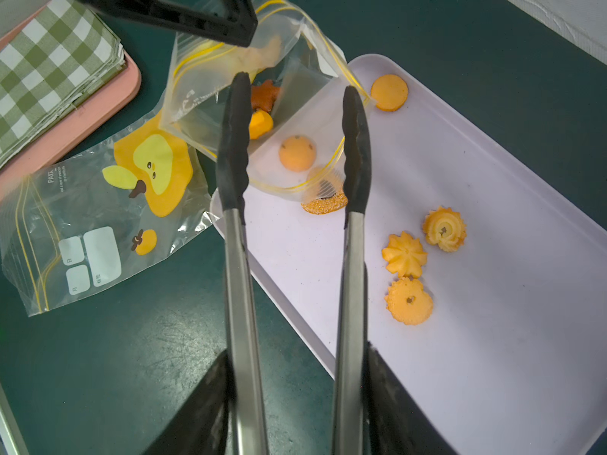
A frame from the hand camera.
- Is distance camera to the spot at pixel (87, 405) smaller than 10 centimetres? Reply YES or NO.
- NO.
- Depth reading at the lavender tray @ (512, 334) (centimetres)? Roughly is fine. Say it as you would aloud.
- Twenty-four centimetres.
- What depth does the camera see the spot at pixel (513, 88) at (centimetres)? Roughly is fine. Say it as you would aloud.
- Thirty centimetres.
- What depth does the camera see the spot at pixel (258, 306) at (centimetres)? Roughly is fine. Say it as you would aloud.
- Twenty-seven centimetres.
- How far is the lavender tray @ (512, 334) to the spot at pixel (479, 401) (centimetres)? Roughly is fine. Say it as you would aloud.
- Six centimetres.
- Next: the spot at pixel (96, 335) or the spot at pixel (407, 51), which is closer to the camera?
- The spot at pixel (96, 335).
